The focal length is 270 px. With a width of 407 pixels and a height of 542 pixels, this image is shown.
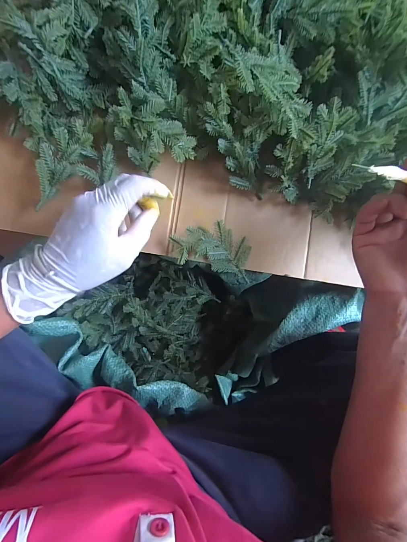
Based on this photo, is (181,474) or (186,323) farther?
(186,323)

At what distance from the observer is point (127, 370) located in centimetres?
40.9

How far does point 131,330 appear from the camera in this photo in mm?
491

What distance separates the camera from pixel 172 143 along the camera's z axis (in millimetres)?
287

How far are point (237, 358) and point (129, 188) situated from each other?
407 mm

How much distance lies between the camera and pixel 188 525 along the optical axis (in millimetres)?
185

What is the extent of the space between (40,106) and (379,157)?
38.7cm

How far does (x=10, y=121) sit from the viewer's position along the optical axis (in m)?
0.303

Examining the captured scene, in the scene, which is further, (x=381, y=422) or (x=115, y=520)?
(x=381, y=422)

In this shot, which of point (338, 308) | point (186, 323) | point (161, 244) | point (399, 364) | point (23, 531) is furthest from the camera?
point (186, 323)

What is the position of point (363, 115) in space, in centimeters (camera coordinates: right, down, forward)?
(18.2, -17.7, 30.5)

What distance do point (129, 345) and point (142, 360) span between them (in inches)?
1.48

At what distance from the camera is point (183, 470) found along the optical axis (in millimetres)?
294

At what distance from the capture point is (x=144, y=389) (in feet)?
1.255

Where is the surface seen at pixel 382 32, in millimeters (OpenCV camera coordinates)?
(194, -259, 292)

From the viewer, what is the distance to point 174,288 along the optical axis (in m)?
0.494

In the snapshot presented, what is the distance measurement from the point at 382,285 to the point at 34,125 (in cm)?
39.3

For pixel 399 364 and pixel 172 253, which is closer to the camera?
pixel 399 364

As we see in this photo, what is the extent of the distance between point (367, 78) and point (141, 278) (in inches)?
17.14

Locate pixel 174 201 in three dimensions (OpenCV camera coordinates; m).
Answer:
(-0.037, -0.090, 0.347)

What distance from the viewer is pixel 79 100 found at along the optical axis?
304mm

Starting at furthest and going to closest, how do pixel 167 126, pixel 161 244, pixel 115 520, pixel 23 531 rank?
pixel 161 244, pixel 167 126, pixel 115 520, pixel 23 531

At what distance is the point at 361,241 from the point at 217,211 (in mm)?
171
